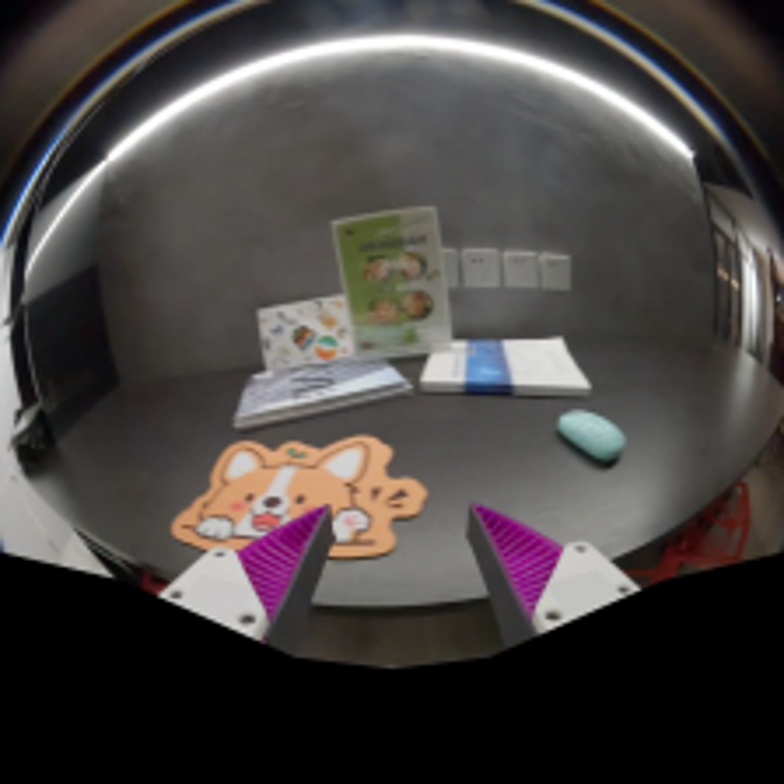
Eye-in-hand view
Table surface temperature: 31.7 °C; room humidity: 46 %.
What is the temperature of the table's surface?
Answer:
The table's surface is at 31.7 °C.
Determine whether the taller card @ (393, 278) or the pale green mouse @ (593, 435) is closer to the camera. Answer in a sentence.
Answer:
Out of the taller card @ (393, 278) and the pale green mouse @ (593, 435), closest to the camera is the pale green mouse.
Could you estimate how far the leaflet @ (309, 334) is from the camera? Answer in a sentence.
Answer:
From the look of it, the leaflet @ (309, 334) is 678 millimeters from the camera.
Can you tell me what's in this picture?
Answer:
A two-fingered gripper reaches over a dark table holding a cartoon dog mat, a computer mouse, and some books and cards, with a grey wall and a bright strip of light behind.
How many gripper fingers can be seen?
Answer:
There are two gripper fingers.
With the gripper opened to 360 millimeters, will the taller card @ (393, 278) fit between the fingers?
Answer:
yes
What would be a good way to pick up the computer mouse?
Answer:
Grip it gently across its narrower sides, since its rounded shell could slip.
